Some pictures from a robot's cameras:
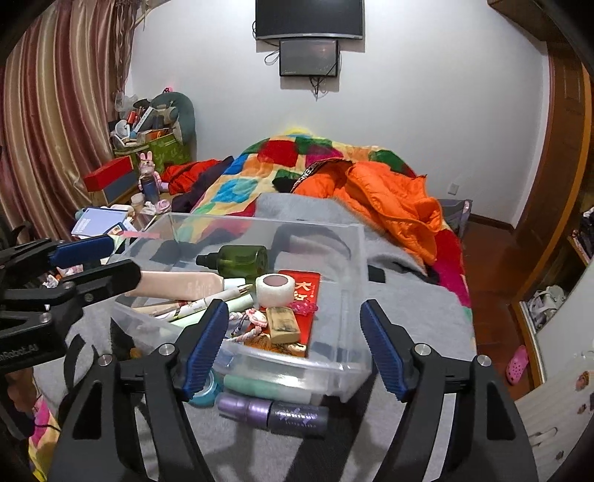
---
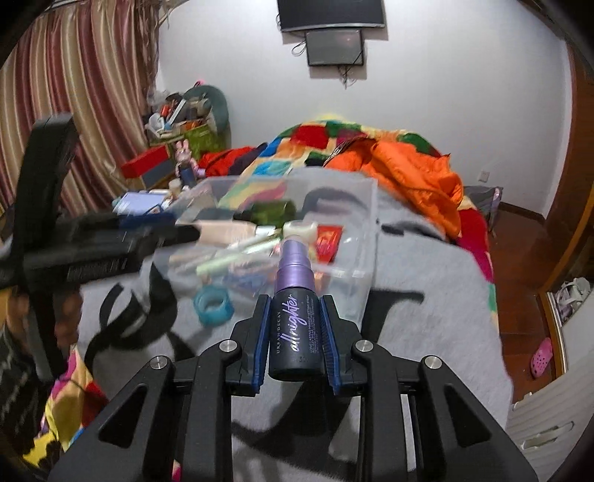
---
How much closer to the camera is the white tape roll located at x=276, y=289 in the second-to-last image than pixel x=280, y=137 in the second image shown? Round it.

66 centimeters.

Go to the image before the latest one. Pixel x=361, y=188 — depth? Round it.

46 centimeters.

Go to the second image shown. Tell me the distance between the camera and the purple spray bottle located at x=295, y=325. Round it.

9 centimeters.

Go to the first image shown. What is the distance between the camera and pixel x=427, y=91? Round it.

114 centimeters.

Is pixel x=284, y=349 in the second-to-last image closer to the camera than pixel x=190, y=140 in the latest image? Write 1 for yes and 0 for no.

1

